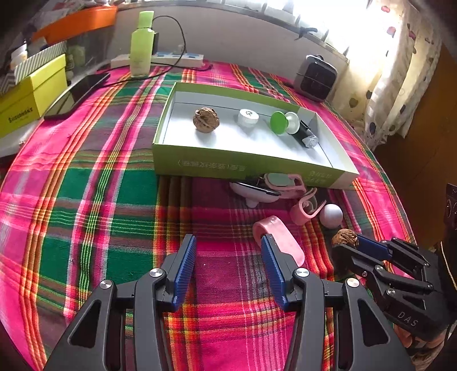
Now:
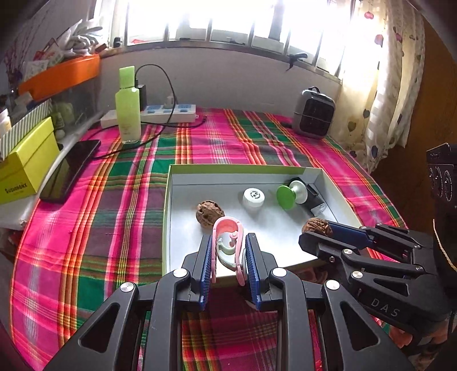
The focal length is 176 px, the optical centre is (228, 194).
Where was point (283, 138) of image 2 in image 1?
[283, 92]
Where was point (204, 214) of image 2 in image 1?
[201, 115]
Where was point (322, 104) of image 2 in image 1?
[325, 71]
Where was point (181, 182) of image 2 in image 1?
[183, 100]
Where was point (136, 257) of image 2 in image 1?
[129, 149]
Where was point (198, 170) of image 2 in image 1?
[200, 90]
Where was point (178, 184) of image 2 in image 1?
[180, 102]
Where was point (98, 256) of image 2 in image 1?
[92, 150]
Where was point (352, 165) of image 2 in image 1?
[347, 129]
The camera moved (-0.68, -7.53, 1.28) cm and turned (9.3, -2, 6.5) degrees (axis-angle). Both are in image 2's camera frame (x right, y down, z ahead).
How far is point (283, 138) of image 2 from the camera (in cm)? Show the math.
In image 1: (283, 92)
Lens distortion: too large to triangulate
Depth ≈ 40.7 cm
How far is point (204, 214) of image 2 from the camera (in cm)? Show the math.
In image 1: (201, 115)
Lens distortion: too large to triangulate
Depth ≈ 18.2 cm
